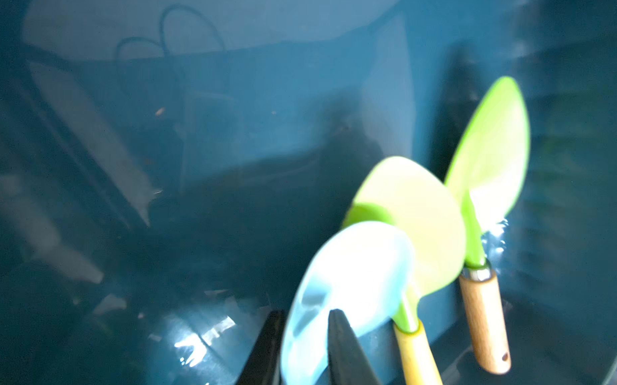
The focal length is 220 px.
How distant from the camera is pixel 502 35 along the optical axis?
118 mm

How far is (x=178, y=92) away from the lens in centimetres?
7.0

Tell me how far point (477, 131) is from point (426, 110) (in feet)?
0.105

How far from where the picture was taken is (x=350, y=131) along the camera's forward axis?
97 mm

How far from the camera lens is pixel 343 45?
0.086 meters

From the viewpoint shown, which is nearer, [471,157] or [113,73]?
[113,73]

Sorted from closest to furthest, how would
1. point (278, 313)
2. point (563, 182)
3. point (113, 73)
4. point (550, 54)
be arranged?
point (113, 73) → point (278, 313) → point (550, 54) → point (563, 182)

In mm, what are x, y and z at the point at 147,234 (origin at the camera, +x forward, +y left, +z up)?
(81, 59, -14)

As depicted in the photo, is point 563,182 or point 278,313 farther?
point 563,182

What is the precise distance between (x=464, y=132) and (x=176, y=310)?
16.0 cm

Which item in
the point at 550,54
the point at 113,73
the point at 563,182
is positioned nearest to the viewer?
the point at 113,73

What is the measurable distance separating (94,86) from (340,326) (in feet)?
0.340

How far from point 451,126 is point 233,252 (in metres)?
0.127

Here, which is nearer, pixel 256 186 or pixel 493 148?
pixel 256 186

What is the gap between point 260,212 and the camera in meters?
0.095

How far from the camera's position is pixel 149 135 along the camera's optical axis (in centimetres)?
7.1

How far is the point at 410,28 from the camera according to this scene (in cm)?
9.6

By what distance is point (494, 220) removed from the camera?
6.21 inches

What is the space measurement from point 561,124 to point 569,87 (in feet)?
0.068

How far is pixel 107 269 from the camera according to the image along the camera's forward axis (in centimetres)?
7.9

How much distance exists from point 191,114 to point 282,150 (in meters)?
0.033

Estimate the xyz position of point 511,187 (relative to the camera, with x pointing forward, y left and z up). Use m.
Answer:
(0.149, -0.133, 0.003)

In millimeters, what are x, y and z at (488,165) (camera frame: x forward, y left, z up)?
(133, -106, 15)
